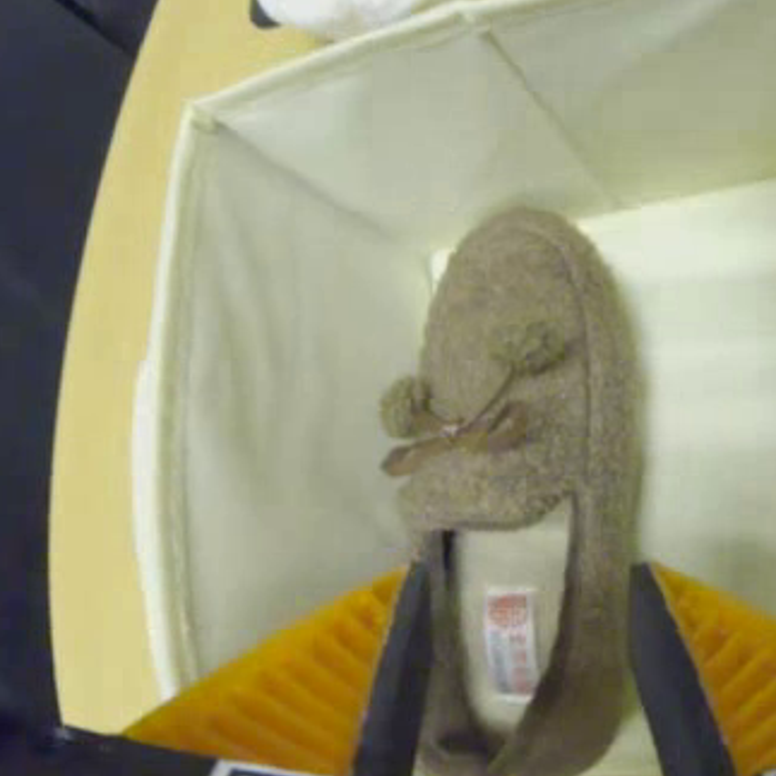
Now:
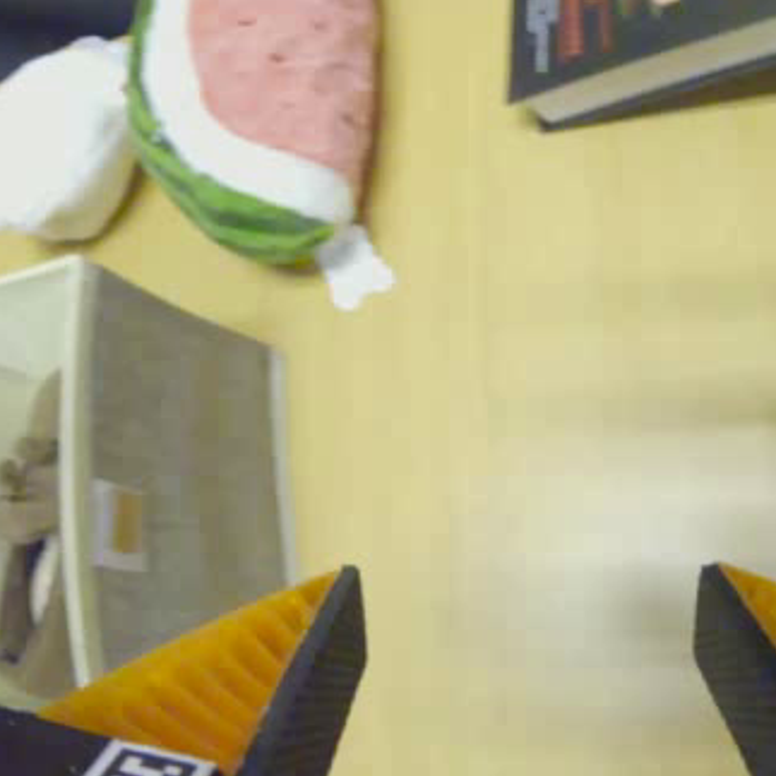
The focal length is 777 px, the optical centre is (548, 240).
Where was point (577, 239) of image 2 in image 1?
out of view
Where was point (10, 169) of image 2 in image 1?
out of view
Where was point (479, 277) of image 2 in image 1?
out of view
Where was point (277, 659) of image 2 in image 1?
on the gripper
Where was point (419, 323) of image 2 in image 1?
out of view
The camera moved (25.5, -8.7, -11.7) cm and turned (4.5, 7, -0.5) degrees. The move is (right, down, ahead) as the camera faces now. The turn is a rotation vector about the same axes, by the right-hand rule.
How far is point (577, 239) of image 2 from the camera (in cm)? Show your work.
In image 1: out of view, so can't triangulate
Estimated depth ~ 42.9 cm
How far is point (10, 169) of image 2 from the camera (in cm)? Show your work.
In image 1: out of view, so can't triangulate
Estimated depth ~ 46.2 cm
